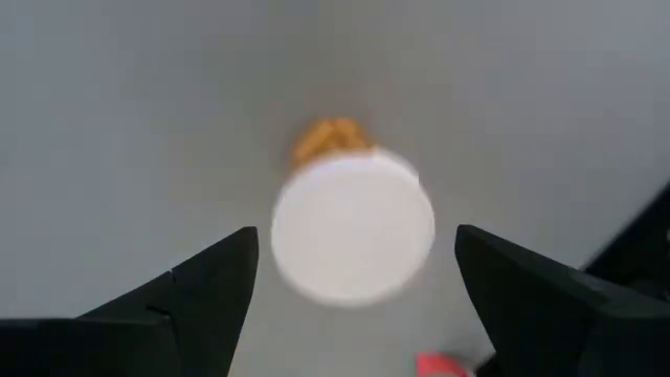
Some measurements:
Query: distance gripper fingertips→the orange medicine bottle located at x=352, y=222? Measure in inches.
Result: 0.6
